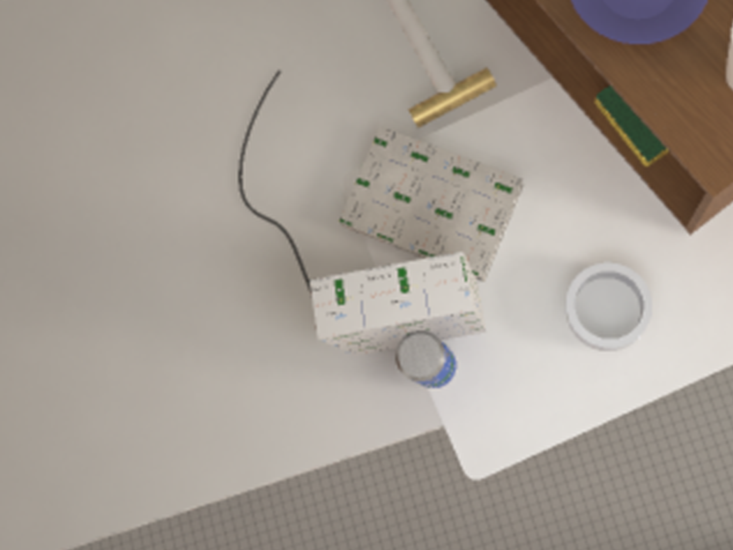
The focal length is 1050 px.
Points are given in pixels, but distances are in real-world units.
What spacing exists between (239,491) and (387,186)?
1.295 feet

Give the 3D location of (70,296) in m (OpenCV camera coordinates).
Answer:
(-0.367, 0.025, 1.333)

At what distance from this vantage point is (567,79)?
1256 millimetres

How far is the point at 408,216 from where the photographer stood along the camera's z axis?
1245 mm

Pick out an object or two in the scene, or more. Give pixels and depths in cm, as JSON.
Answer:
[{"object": "book", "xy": [431, 202], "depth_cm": 124.3}, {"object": "can", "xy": [426, 359], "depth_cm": 110.6}]

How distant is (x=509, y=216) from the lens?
1.250m

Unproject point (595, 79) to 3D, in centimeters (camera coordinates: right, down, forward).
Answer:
(27.9, -23.7, 125.0)

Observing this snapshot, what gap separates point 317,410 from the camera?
4.118ft

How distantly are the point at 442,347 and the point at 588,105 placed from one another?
1.198 ft

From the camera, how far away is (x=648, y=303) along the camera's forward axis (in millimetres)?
1159

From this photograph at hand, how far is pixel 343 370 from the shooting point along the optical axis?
125.7cm

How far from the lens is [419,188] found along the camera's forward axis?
1.248m

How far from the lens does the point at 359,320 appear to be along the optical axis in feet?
3.459
